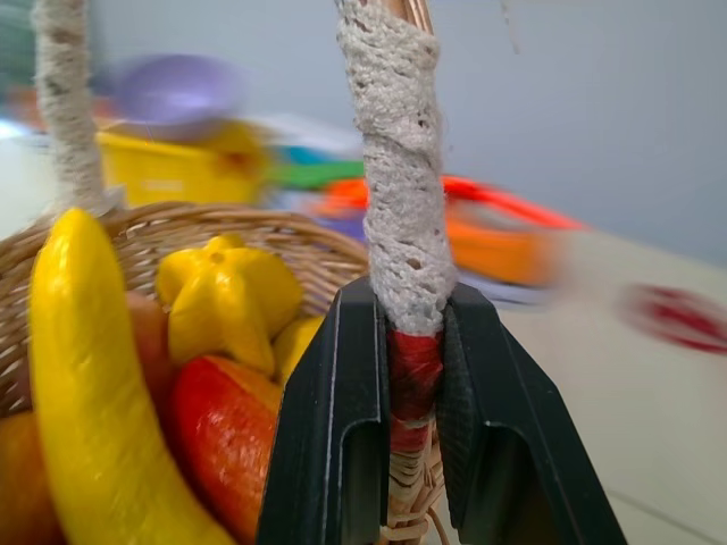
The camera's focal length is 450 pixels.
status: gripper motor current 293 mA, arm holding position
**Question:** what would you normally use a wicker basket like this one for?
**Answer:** it's normally used for holding and carrying things like fruit.

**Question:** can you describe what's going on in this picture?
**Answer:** a dark gripper is closed around the wrapped handle of a wicker basket that holds a banana and other fruit. behind it, a blurry mix of colourful items, including a yellow container and a purple bowl shape, sits on a pale surface. the wall at the back is a plain grey-blue.

**Question:** depth from camera for the ridged yellow fruit @ <227, 296>
Roughly is fine. Tell me briefly.
**Answer:** It's about 8 in away.

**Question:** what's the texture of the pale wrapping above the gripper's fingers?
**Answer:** rough, bumpy and fibrous

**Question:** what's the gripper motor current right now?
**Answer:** 293 mA

